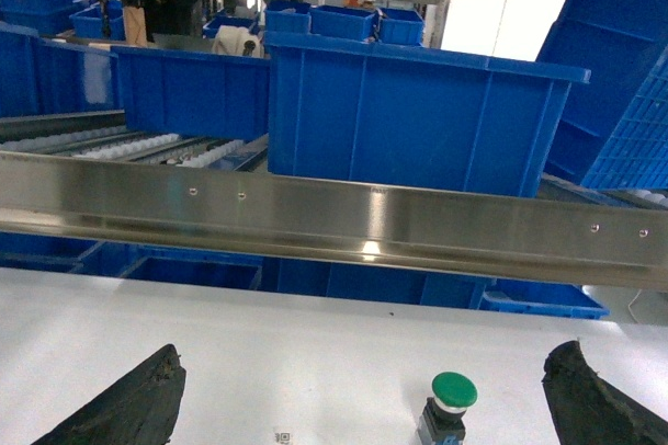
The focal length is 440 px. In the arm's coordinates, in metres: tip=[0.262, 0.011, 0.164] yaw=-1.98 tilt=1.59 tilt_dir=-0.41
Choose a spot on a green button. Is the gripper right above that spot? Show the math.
Green button: pixel (449, 411)
Going straight down, the gripper lands: below the image
Error right in the image: about 0.106 m
Error up in the image: about 0.186 m
Image right, in the arm's axes = (cos(yaw), sin(yaw)) = (cos(-1.98), sin(-1.98)) = (-0.398, -0.917)
Image up, in the arm's axes = (-sin(yaw), cos(yaw)) = (0.917, -0.398)
Move = error right * image right + error up * image up = 0.106 * (-0.398, -0.917) + 0.186 * (0.917, -0.398) = (0.128, -0.171) m
New position = tip + move = (0.262, 0.011) + (0.128, -0.171) = (0.390, -0.160) m
Length of the move = sqrt(0.128^2 + (-0.171)^2) = 0.214 m
Lined up (within 0.02 m)? 0.214 >= 0.02, so no
